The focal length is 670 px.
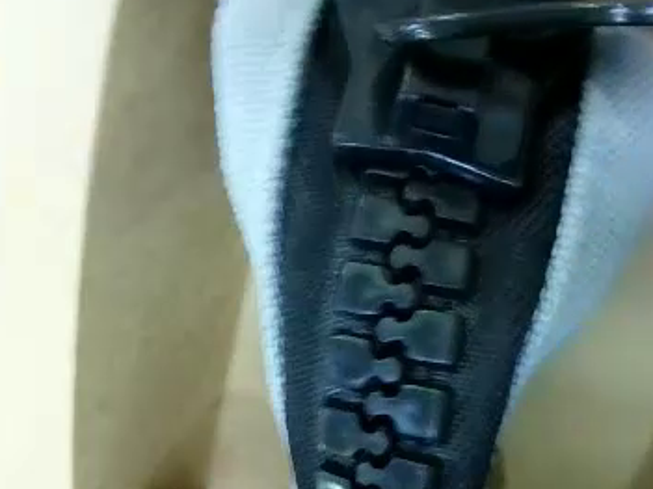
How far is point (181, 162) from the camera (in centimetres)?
16.5

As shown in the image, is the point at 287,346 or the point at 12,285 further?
the point at 12,285

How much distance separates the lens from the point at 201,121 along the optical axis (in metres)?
0.165

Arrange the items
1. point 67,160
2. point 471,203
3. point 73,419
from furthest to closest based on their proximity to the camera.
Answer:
point 73,419
point 67,160
point 471,203

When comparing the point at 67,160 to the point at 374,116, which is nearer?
the point at 374,116

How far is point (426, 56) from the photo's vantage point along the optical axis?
74 millimetres

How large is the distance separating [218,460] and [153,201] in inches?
5.27

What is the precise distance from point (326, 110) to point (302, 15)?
0.015m

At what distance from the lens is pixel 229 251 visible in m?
0.207

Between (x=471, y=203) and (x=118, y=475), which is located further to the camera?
(x=118, y=475)

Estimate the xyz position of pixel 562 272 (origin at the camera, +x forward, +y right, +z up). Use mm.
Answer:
(73, 27, -3)

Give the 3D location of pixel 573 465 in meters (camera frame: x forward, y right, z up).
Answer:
(0.200, 0.080, -0.071)

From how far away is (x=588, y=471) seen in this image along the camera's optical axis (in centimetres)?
19.9

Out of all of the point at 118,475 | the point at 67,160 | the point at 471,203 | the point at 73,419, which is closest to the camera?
the point at 471,203

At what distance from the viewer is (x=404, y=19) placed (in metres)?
0.076

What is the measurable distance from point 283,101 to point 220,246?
4.86 inches

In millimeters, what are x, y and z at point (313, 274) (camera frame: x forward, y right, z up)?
(77, -2, -3)

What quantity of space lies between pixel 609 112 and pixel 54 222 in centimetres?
11.5

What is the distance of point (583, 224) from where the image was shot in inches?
2.87

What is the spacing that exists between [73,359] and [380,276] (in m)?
0.107

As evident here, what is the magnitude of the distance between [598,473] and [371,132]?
173mm

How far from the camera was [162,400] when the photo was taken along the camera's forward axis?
20.1cm

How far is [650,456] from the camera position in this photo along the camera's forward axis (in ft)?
0.621
